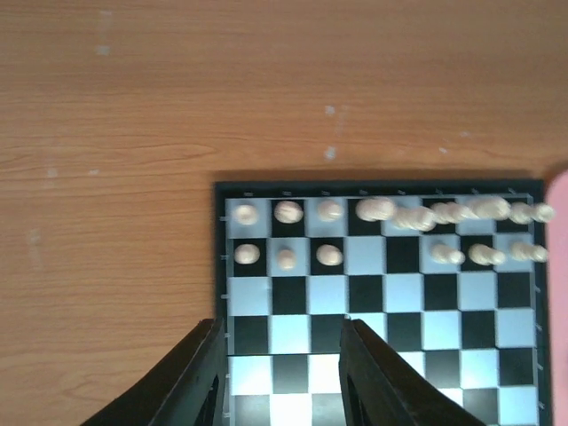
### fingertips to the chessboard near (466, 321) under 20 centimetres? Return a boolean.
False

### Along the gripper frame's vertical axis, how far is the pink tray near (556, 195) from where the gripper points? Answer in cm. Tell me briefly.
Move 4.1 centimetres down.

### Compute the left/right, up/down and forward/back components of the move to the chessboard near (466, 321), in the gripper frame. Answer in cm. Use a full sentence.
It's 15.2 centimetres to the right, 12.9 centimetres down and 15.1 centimetres forward in the gripper's frame.

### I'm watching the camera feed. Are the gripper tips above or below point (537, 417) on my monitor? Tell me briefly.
In the frame, the gripper tips are above point (537, 417).

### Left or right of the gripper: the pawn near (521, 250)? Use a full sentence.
To bring the tool in line with the pawn near (521, 250), nudge it right.

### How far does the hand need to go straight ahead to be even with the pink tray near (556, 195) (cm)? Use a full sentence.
The forward distance from the fingertips along the gripper's pointing direction to the pink tray is 21.2 centimetres.

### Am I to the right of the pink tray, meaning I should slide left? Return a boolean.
False

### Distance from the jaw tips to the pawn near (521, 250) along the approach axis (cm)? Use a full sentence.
Ignoring sideways offset, the pawn near (521, 250) is ahead of the fingertips along the approach axis by 17.2 centimetres.

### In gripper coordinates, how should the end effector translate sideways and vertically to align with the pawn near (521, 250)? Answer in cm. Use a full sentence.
Move the gripper 19.5 centimetres to the right and 7.3 centimetres down.

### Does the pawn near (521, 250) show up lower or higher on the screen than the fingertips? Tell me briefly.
The pawn near (521, 250) is higher in the photo.

